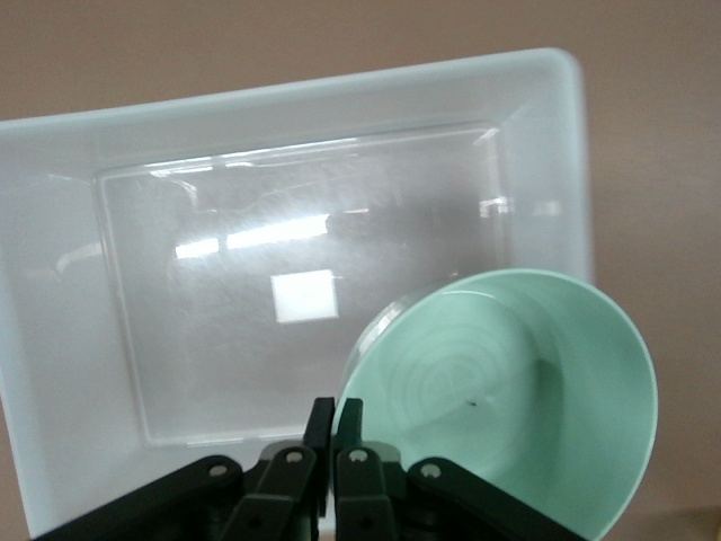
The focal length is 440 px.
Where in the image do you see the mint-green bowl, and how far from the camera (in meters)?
(507, 396), 0.193 meters

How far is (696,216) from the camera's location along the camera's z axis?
1.030 ft

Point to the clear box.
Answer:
[68, 282]

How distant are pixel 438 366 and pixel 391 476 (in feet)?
0.265

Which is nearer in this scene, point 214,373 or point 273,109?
point 273,109

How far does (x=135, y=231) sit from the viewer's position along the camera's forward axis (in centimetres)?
32.5

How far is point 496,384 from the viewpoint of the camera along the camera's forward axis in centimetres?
19.2

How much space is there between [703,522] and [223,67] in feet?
1.645

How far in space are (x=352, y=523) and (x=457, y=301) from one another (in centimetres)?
11.6

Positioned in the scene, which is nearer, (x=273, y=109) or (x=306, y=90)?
(x=306, y=90)

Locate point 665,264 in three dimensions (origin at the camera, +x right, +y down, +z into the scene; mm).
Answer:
(221, -8, 318)

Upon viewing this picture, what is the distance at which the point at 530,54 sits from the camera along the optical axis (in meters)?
0.209

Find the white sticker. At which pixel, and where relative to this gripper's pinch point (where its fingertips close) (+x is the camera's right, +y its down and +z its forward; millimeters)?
[305, 294], offset (-33, -48, 163)

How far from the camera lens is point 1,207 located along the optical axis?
244 mm

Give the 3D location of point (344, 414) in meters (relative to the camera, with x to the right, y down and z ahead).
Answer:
(-0.007, 0.046, 0.145)

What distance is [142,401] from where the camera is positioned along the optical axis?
340 millimetres

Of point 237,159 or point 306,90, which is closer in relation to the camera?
point 306,90

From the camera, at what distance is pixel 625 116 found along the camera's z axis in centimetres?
30.8

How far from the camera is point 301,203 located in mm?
320

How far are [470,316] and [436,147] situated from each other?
0.166 meters
